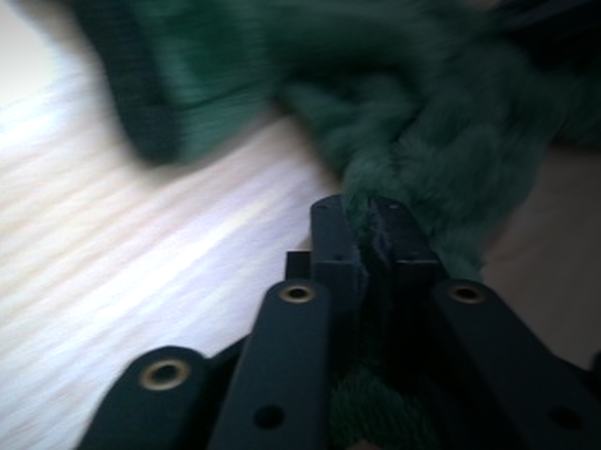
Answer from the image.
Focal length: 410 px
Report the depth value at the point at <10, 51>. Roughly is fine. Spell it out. thirteen centimetres
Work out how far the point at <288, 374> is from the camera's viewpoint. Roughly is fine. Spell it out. six centimetres
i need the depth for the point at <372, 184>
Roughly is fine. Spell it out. eleven centimetres
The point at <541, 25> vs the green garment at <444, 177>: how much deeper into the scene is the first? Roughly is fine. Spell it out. four centimetres
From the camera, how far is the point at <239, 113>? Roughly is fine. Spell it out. twelve centimetres
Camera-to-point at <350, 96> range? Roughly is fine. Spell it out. fourteen centimetres
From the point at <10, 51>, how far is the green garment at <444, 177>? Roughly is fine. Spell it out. fourteen centimetres
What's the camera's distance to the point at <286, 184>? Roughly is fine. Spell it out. twelve centimetres
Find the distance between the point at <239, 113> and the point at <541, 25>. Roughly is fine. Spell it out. thirteen centimetres
